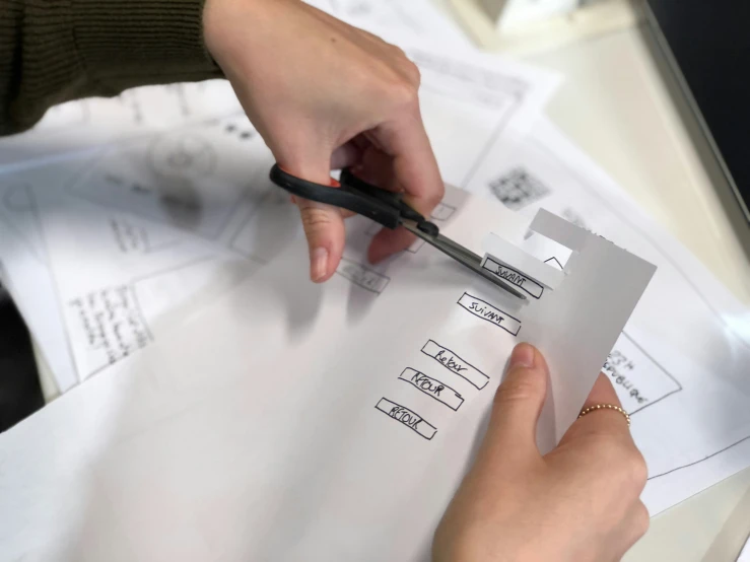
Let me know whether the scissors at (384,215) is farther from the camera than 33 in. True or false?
False

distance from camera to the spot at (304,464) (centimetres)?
41.2 cm

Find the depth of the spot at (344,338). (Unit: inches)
17.4 in

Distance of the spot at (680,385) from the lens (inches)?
17.6 in

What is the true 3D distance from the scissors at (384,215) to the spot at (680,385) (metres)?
0.188 m

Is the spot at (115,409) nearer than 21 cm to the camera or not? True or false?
False

